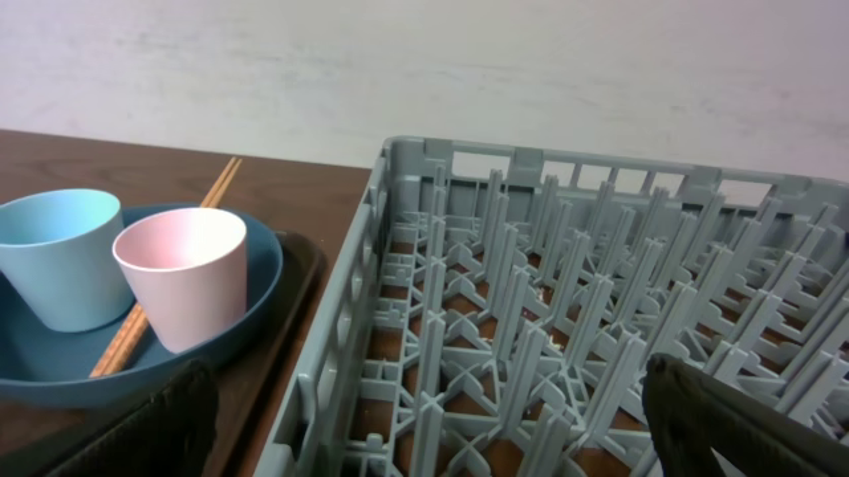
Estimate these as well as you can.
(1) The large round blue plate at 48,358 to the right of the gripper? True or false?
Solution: false
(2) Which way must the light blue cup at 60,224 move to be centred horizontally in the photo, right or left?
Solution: right
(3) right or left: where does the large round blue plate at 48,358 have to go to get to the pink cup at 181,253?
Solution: right
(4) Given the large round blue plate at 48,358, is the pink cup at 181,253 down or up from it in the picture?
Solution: up
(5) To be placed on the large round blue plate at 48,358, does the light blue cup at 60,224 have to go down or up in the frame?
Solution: down
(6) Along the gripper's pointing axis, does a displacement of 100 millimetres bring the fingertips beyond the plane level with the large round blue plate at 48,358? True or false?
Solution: false
